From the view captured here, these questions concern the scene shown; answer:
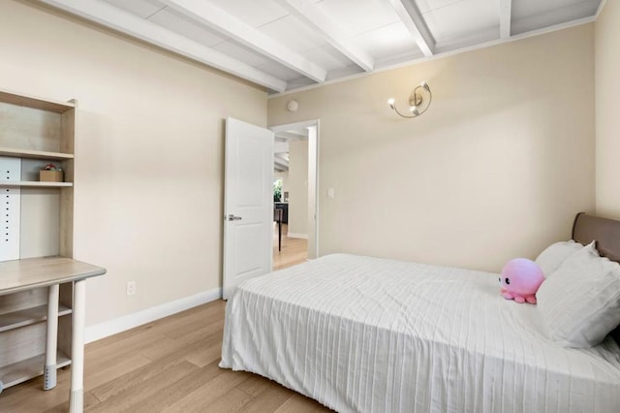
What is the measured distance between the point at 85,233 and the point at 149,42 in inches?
66.8

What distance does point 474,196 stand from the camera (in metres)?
2.77

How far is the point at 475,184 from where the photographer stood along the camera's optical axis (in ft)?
9.05

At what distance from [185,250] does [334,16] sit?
2.57 m

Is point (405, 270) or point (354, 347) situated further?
point (405, 270)

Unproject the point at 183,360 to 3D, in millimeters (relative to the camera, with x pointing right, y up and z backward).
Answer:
(-894, -1086, -2176)

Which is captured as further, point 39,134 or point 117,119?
point 117,119

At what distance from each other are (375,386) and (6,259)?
2.39 meters

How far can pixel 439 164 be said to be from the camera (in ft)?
9.61

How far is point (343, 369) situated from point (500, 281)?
3.97 feet

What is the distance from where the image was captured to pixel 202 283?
3350 millimetres

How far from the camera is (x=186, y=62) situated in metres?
3.10

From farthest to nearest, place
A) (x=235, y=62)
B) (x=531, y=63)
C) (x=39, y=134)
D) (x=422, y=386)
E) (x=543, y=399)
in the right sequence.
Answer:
(x=235, y=62) > (x=531, y=63) > (x=39, y=134) > (x=422, y=386) > (x=543, y=399)

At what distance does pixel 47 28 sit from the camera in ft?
7.25

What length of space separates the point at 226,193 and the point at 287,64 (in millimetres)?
1483

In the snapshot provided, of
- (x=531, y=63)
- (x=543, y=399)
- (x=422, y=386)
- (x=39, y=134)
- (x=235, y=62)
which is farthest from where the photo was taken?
(x=235, y=62)

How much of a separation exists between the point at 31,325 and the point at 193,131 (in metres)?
2.04

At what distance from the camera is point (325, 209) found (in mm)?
3633

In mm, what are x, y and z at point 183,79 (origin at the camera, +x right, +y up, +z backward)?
(-1265, 1265, -3078)

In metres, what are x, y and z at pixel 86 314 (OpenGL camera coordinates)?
(-1.76, -0.85, -2.42)

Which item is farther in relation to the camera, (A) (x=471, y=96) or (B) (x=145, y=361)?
(A) (x=471, y=96)

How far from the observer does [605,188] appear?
6.95 feet

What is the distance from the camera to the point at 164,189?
9.68 feet
